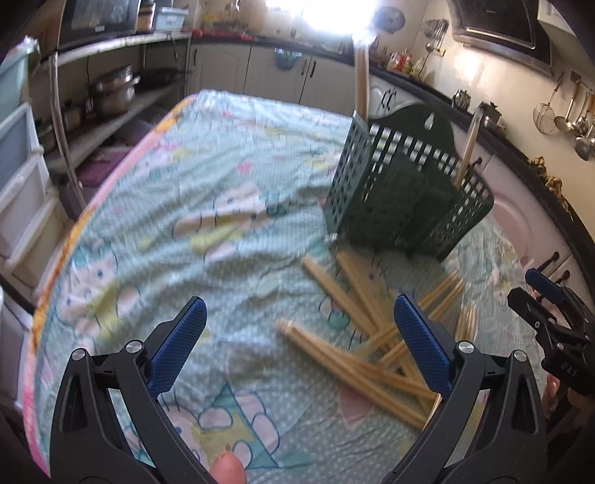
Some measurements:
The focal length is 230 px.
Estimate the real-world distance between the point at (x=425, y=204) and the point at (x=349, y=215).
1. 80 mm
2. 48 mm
1. 80 mm
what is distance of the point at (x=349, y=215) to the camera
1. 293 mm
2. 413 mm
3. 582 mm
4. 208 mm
4. 208 mm
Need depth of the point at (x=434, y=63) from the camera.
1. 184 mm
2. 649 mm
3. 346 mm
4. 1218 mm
4. 1218 mm
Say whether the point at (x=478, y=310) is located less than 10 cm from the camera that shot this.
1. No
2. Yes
1. No
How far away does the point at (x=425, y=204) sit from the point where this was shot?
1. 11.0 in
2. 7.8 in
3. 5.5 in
2. 7.8 in
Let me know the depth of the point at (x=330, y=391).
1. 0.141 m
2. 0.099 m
1. 0.141 m
